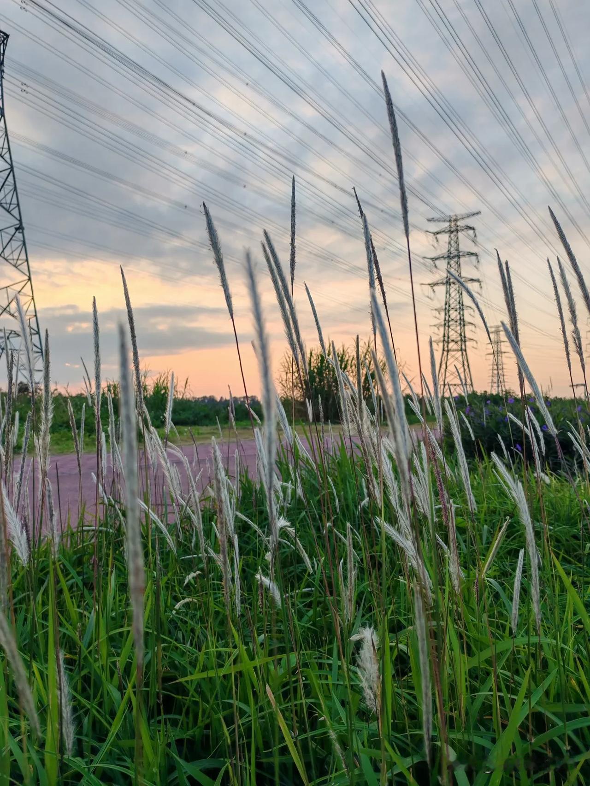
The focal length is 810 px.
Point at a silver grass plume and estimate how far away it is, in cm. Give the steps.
Location: (133, 501)
Edges: (121, 326), (140, 671)
Size in pixels = sqrt((140 - 121)^2 + (671 - 326)^2) = 346 px
Physical size: about 16.0 cm
Depth = focal length * physical size / size in pixels = 810 * 16.0 / 346 = 37.5 cm
